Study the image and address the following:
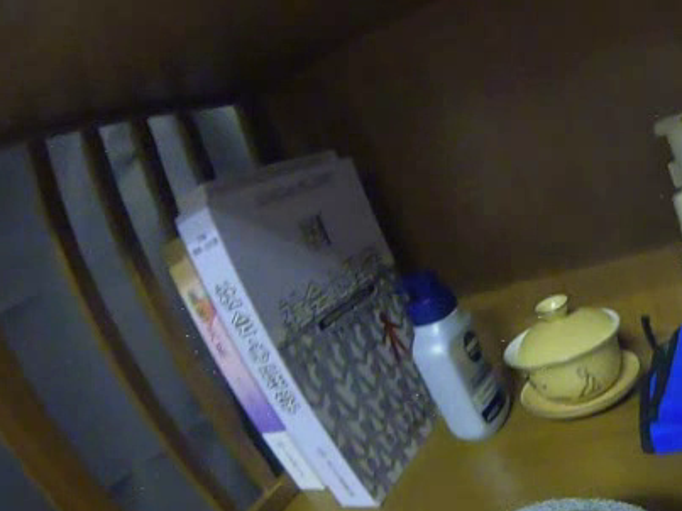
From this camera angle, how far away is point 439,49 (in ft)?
1.378

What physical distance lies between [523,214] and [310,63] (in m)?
0.252

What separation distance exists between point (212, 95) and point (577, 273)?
0.369 meters

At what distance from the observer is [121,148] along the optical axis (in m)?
0.403

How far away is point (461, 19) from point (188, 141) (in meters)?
0.246

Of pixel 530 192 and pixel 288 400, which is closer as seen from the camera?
pixel 288 400

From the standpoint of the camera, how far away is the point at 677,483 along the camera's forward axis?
0.715 feet

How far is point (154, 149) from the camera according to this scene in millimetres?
427

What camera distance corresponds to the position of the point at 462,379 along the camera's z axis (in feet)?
1.134

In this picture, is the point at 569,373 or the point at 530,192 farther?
the point at 530,192

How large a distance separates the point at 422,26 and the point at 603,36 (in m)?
0.146

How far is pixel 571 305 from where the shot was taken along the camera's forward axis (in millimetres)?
422

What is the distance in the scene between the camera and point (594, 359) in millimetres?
306

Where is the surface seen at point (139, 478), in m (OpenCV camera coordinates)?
(-0.358, 0.375, 0.795)

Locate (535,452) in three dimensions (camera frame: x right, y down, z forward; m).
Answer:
(0.116, 0.142, 0.310)

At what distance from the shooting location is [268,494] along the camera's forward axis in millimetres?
384

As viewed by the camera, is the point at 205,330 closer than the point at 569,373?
No
